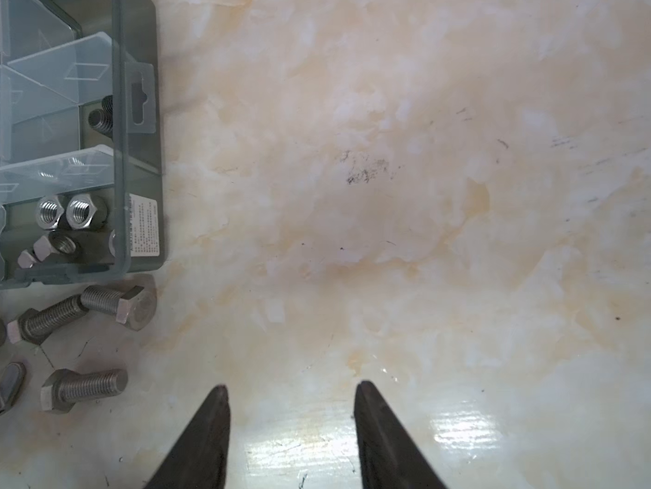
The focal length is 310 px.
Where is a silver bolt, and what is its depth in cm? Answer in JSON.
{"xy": [132, 306], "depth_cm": 19.9}
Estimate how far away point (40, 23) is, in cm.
22.4
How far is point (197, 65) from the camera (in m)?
0.233
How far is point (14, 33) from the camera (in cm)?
20.4
